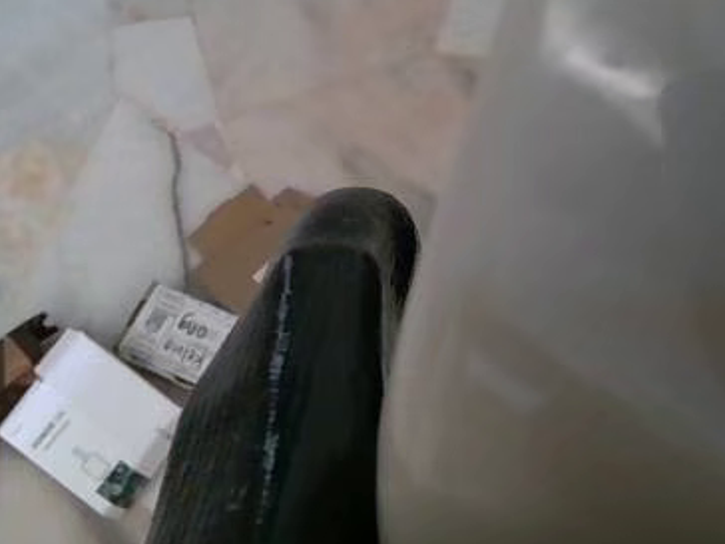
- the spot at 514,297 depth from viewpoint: 68 mm
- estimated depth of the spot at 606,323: 67 mm
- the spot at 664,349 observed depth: 66 mm
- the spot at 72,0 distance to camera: 973 mm
